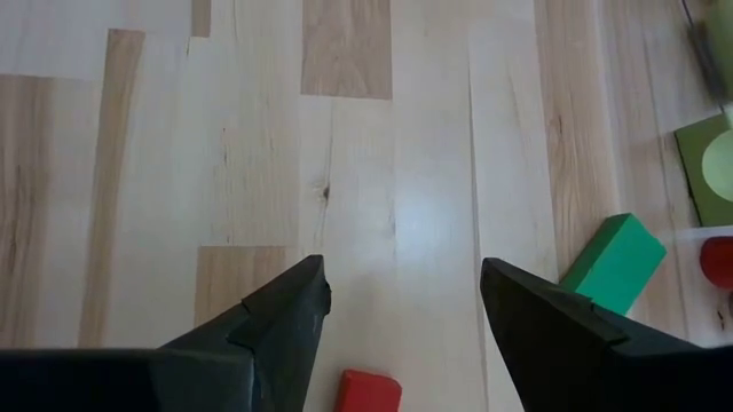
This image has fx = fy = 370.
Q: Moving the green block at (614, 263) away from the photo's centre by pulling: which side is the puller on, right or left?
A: Right.
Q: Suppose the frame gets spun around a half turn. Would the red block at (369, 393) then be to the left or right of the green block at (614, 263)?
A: Right.
